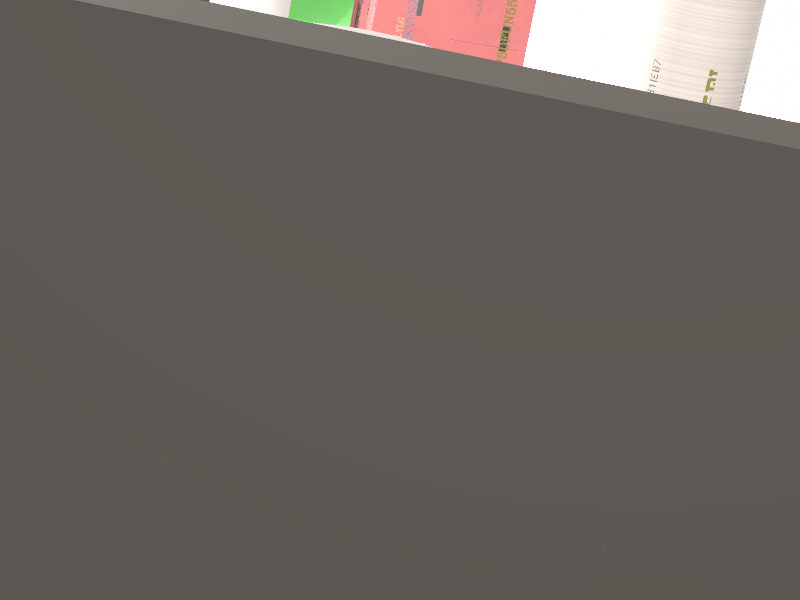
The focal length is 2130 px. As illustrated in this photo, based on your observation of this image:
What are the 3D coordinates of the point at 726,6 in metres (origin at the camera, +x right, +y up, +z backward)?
(0.148, 0.133, -0.964)

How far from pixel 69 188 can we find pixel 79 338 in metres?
0.025

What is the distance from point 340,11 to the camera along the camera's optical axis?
1140 millimetres

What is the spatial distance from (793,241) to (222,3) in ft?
1.935

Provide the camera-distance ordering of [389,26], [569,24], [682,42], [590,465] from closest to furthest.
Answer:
[590,465] < [389,26] < [682,42] < [569,24]

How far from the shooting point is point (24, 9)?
1.090 feet

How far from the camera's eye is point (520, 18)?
32.30 inches

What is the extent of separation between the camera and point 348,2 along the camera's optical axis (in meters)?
1.140

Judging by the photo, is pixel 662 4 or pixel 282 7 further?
pixel 662 4

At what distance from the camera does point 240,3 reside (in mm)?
894

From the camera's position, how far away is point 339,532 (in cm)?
35.3

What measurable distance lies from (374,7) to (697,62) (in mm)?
209

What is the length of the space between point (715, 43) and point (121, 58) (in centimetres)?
66.7

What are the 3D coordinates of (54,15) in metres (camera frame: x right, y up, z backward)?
(-0.054, 0.044, -0.332)

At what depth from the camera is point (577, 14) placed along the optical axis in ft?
4.791

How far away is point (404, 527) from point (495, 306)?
41 millimetres

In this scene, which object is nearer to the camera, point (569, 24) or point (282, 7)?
point (282, 7)

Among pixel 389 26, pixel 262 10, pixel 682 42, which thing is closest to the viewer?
pixel 389 26

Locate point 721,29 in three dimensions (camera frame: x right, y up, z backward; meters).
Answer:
(0.146, 0.123, -0.967)

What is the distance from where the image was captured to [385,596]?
0.355 metres

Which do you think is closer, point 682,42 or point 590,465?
point 590,465

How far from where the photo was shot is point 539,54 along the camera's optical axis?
4.266 feet

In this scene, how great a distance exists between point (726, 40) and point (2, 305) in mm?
669
